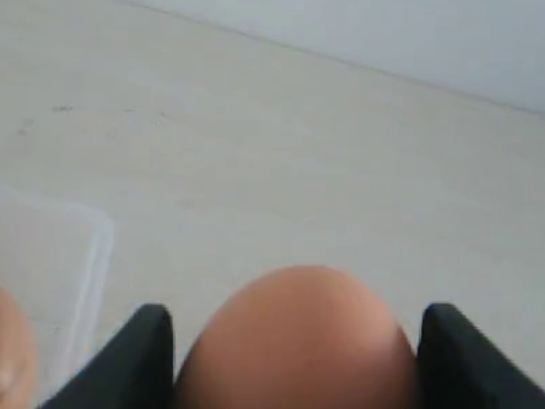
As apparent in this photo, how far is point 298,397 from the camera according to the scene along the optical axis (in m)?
0.10

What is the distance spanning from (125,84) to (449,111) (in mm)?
231

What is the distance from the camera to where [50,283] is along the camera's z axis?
270 mm

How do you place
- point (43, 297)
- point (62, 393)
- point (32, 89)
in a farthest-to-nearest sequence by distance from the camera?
point (32, 89)
point (43, 297)
point (62, 393)

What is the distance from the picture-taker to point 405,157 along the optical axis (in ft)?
1.37

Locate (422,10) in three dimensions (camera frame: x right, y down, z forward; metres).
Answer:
(0.103, -0.134, 0.459)

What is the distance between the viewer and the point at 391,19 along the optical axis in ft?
1.52

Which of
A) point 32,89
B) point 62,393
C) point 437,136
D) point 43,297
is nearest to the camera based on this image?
point 62,393

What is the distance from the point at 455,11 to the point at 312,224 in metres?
0.21

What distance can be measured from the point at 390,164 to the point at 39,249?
8.36 inches

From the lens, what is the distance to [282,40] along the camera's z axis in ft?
1.52

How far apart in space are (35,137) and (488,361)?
0.27 metres

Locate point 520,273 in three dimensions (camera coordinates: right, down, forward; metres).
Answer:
(0.141, 0.039, 0.381)

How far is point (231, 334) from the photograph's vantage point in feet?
0.34

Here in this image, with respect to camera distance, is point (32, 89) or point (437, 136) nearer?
point (32, 89)

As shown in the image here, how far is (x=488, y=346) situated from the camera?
0.327 ft

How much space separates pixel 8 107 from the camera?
0.33m

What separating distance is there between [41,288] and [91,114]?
108mm

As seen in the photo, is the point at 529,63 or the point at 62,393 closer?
the point at 62,393

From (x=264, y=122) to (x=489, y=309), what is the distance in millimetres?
160

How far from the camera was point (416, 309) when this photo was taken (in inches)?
13.06

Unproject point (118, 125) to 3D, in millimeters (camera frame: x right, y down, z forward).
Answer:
(-77, -40, 344)

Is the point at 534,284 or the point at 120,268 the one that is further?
the point at 534,284
